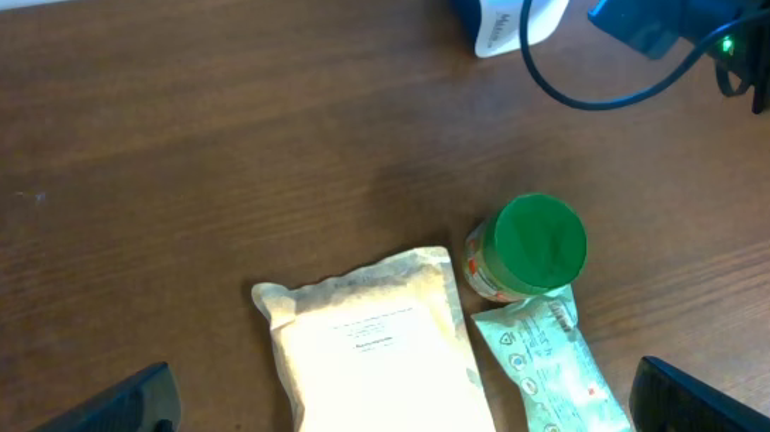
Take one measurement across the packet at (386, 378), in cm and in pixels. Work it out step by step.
Physical size ≈ 13.3 cm
Endpoints: (292, 400), (473, 359)
Size in pixels = √((473 - 292)² + (400 - 359)²) = 186 px
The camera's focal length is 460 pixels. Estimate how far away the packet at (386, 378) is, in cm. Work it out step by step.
Distance from the camera = focal length · physical size / size in pixels = 460 · 13.3 / 186 = 32.9 cm
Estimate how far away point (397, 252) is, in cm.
37.0
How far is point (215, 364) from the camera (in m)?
0.327
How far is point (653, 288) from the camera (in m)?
0.396
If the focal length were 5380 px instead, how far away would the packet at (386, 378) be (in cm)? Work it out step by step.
Distance from the camera = focal length · physical size / size in pixels = 5380 · 13.3 / 186 = 384.7 cm
